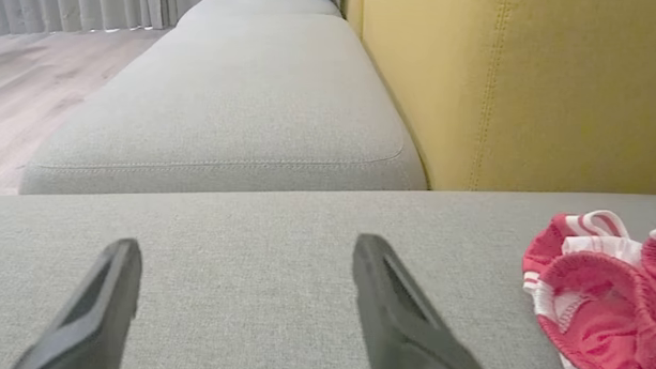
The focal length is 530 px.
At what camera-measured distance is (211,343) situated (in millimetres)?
297

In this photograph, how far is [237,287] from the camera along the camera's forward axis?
0.347m

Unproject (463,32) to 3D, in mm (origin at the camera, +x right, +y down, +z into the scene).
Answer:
(148, -168, 626)

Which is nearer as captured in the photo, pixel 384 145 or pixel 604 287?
pixel 604 287

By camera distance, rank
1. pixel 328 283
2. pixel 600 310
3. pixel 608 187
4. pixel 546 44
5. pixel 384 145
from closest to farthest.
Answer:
pixel 600 310 < pixel 328 283 < pixel 546 44 < pixel 608 187 < pixel 384 145

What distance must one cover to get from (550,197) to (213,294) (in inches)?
13.54

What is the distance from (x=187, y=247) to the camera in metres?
0.392

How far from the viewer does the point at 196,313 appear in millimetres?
321

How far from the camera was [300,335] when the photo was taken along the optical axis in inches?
12.12

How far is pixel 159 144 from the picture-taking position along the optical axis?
0.686 meters

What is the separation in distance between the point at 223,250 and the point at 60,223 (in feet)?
0.535

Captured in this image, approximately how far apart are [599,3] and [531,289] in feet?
1.159

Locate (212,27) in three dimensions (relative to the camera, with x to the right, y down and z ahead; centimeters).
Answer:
(-31.2, -42.5, 141.2)

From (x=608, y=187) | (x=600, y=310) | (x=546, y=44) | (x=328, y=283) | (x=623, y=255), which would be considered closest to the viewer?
(x=600, y=310)

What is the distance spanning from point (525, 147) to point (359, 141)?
201 mm

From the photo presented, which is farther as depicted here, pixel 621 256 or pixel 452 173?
pixel 452 173

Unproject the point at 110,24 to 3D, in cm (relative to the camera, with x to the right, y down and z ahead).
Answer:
(-155.7, -116.3, 365.3)

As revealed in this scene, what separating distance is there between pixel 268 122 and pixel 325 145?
93 mm

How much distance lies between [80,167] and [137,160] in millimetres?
78

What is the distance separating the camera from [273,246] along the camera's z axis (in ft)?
1.306

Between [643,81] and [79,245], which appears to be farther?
[643,81]

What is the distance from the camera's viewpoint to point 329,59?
1067mm

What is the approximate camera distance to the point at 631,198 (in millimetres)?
537
